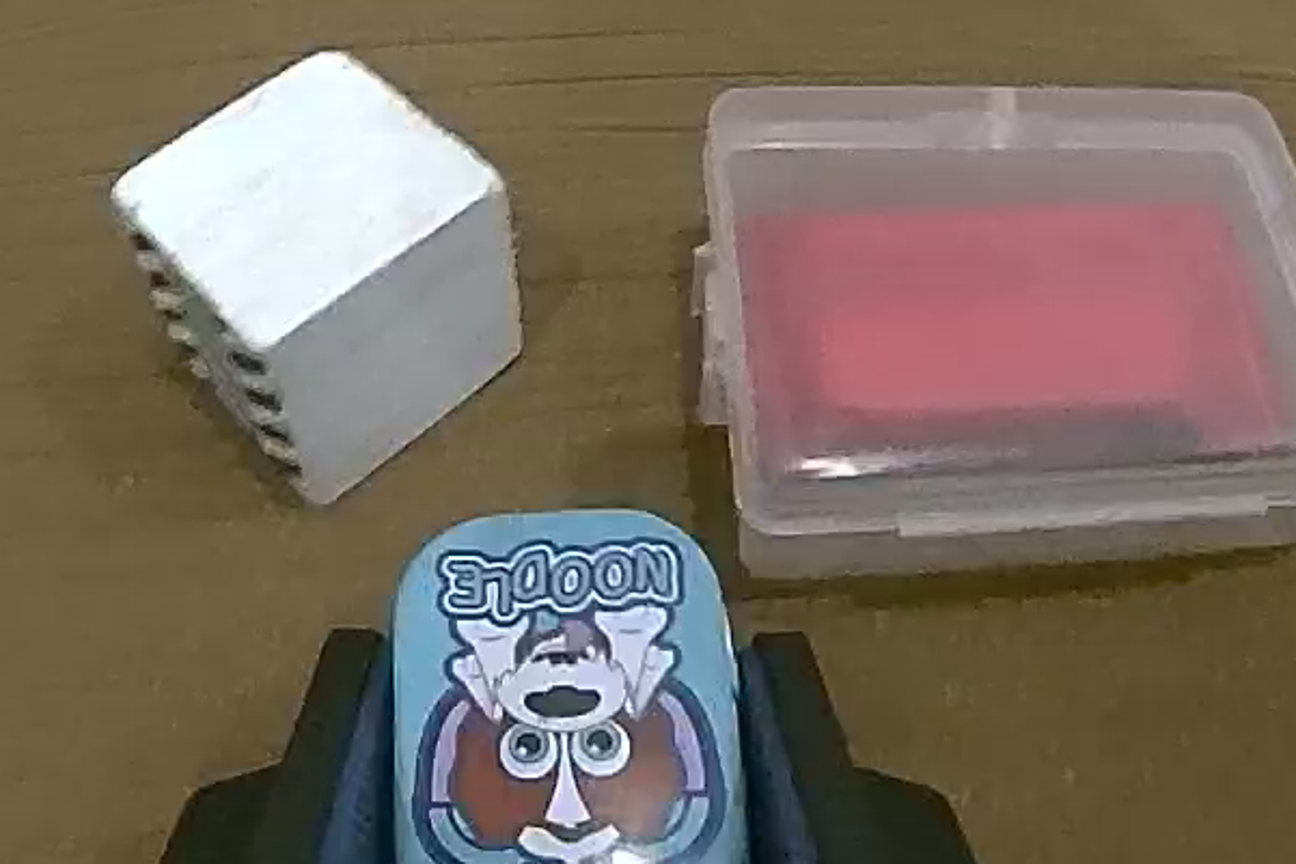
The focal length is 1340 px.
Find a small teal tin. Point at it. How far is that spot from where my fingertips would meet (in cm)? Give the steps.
Where the fingertips would meet: at (567, 671), depth ≈ 13.1 cm
Small teal tin: at (559, 656), depth ≈ 11.0 cm
Forward = object depth − fingertip depth = 11.0 − 13.1 = -2.1 cm
Right of the fingertips ≈ -0.1 cm
Down from the fingertips ≈ -0.7 cm
Straight-line distance = √(forward² + right² + down²) = √((-2.1)² + (-0.1)² + (-0.7)²) = 2.2 cm
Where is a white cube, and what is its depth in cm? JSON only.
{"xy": [320, 246], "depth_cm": 13.7}
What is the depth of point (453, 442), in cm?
15.3
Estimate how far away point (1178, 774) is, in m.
0.128
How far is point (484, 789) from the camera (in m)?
0.103
